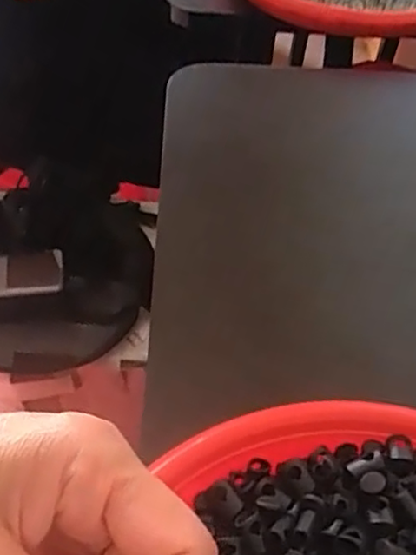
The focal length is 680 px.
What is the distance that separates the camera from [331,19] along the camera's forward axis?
1.734ft

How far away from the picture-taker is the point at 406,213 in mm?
422

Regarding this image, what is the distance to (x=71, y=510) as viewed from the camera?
0.183 m

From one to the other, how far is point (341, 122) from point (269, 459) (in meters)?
0.261

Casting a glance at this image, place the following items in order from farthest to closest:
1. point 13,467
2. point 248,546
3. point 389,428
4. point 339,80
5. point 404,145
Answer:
1. point 339,80
2. point 404,145
3. point 389,428
4. point 248,546
5. point 13,467

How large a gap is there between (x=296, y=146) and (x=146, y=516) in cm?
32.1

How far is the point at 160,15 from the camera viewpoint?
1.862 ft

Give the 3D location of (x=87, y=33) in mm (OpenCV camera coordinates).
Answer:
(-107, -215, 604)

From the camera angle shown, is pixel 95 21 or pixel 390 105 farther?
pixel 95 21

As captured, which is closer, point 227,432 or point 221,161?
point 227,432

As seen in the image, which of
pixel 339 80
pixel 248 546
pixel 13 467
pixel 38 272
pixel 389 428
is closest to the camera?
pixel 13 467

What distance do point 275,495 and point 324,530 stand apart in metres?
0.023

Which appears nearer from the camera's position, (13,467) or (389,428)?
(13,467)

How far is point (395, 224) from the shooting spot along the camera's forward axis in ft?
1.385

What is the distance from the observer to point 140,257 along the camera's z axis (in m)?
0.732

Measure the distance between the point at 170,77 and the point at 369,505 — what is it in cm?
33.1

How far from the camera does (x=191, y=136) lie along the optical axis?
460 mm

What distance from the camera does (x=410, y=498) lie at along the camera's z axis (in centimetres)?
26.0

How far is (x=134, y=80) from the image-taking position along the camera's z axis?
0.604 metres

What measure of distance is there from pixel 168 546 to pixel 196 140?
1.072ft

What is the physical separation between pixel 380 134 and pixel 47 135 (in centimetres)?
37.9

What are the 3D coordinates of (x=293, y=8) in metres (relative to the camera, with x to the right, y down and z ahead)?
(0.065, -0.208, 0.535)

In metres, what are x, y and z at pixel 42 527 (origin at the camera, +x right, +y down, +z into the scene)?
(-0.046, 0.070, 0.185)
